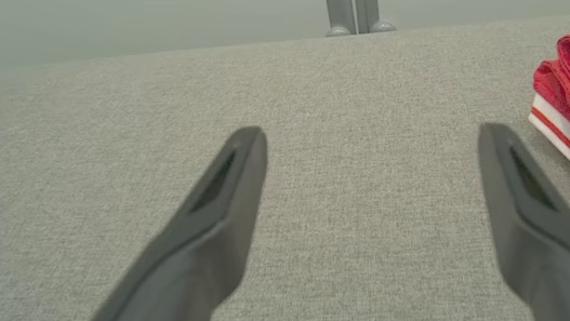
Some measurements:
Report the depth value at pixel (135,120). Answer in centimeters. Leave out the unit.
39.8
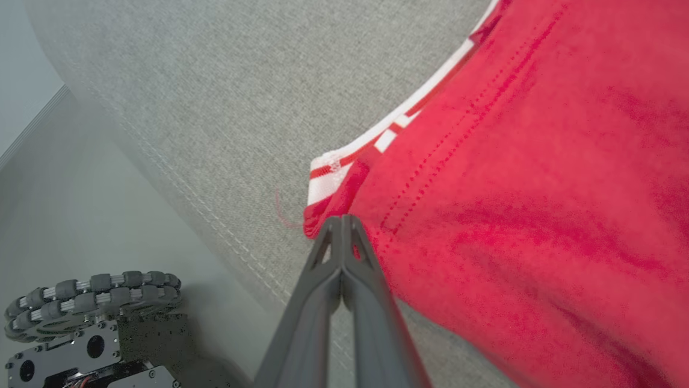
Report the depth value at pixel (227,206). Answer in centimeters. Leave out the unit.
14.6
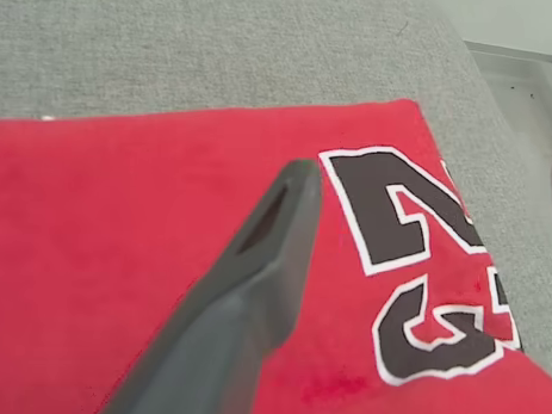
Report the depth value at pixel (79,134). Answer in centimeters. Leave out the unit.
16.8
